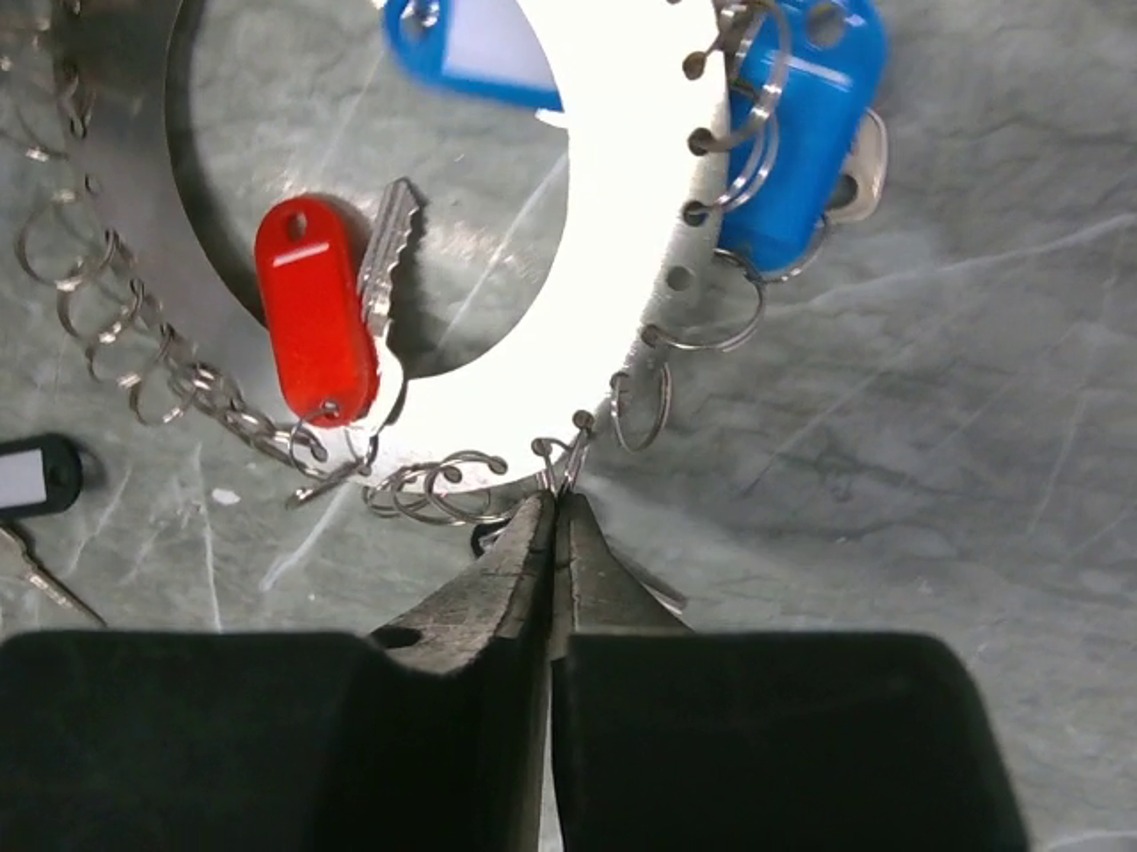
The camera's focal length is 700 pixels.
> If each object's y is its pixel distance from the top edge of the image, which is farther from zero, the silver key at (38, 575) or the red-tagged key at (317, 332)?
The silver key
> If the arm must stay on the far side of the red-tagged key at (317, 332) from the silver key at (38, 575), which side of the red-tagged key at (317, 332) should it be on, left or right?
Right
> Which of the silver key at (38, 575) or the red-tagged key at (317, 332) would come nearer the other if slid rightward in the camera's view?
The silver key
